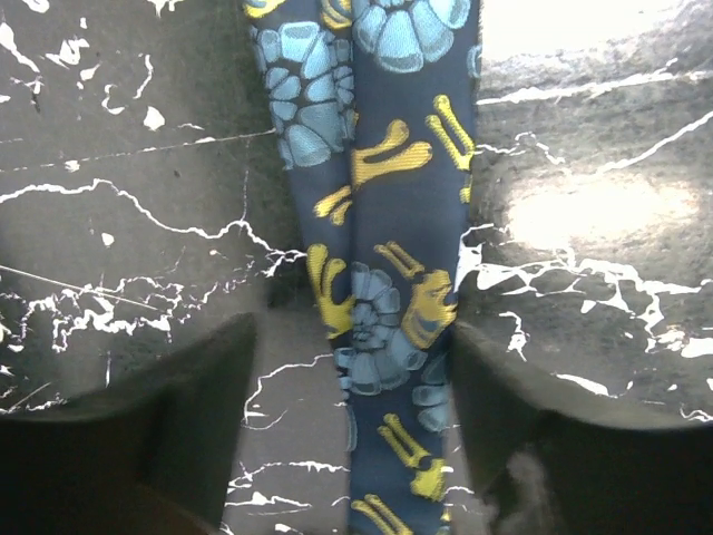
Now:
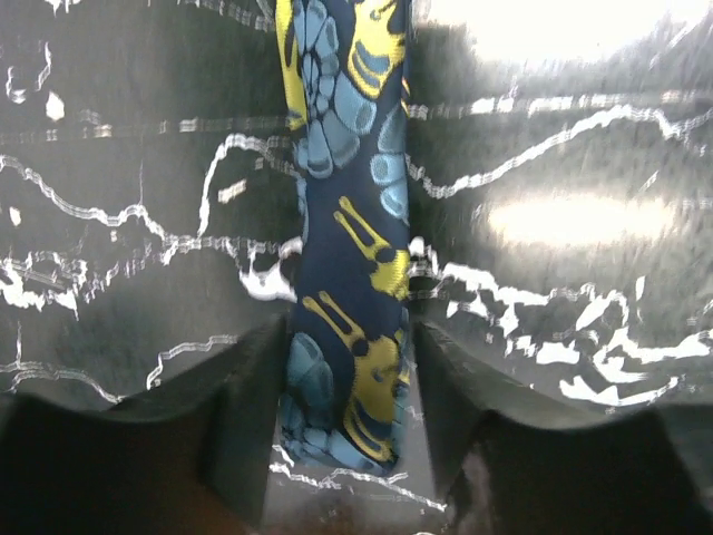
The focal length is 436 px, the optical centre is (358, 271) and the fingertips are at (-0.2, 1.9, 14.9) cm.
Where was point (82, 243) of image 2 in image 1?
[179, 265]
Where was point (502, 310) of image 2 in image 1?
[646, 303]
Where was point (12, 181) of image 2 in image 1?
[105, 199]
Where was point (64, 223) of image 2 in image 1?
[159, 245]
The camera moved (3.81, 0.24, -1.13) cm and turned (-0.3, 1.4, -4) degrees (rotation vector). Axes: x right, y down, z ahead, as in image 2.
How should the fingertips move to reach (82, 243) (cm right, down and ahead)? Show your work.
In image 1: (179, 265)
Lens distortion: small
Without the rotation = (179, 265) rotated by (0.3, -1.4, 4) degrees = (167, 250)
Disparity in x = 167 - 82 = 85 px
Pixels from centre = 167 - 358 = -191 px
Depth = (focal length × move right - pixels from centre × move ahead) / disparity = (436 × 3.81 - (-191) × (-1.13)) / 85 = (1661.16 - 215.83) / 85 = 1445.33 / 85 = 17.0 cm
Right of the camera = (x - centre x) × depth / focal length = (82 - 358) × 17.0 / 436 = -10.8 cm
Down from the camera = (y - centre y) × depth / focal length = (243 - 271) × 17.0 / 436 = -1.1 cm
From the fingertips = (right, down, depth) - fingertips = (-10.8, -1.1, 17.0) - (-0.2, 1.9, 14.9) = (-10.6, -3.0, 2.1) cm
If I closed now, would that point be between the fingertips? no
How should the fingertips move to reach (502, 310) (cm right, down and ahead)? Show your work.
In image 1: (646, 303)
Lens distortion: small
Without the rotation = (646, 303) rotated by (0.3, -1.4, 4) degrees = (628, 320)
Disparity in x = 628 - 502 = 126 px
Pixels from centre = 628 - 358 = 270 px
Depth = (focal length × move right - pixels from centre × move ahead) / disparity = (436 × 3.81 - 270 × (-1.13)) / 126 = (1661.16 - (-305.1)) / 126 = 1966.26 / 126 = 15.6 cm
Right of the camera = (x - centre x) × depth / focal length = (502 - 358) × 15.6 / 436 = 5.2 cm
Down from the camera = (y - centre y) × depth / focal length = (310 - 271) × 15.6 / 436 = 1.4 cm
From the fingertips = (right, down, depth) - fingertips = (5.2, 1.4, 15.6) - (-0.2, 1.9, 14.9) = (5.4, -0.5, 0.7) cm
If I closed now, would that point be between the fingertips? no
